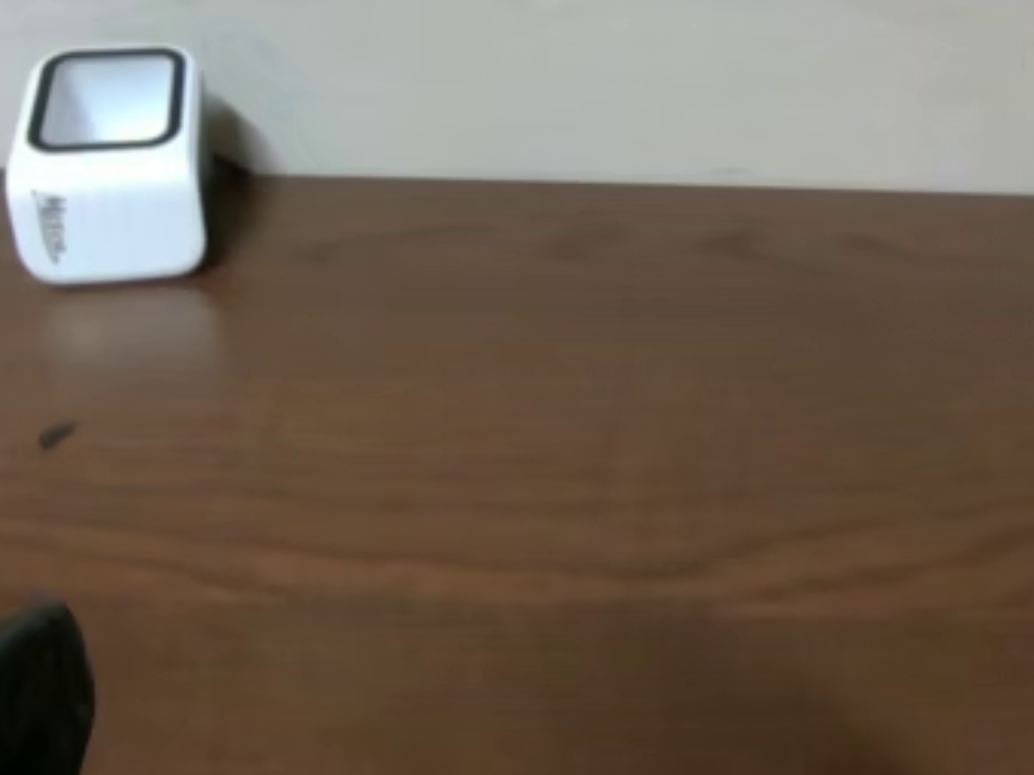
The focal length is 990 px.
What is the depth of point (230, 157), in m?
0.611
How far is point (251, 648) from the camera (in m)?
0.301
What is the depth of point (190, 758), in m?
0.269
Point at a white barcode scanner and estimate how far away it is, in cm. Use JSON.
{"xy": [108, 147], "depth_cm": 47.6}
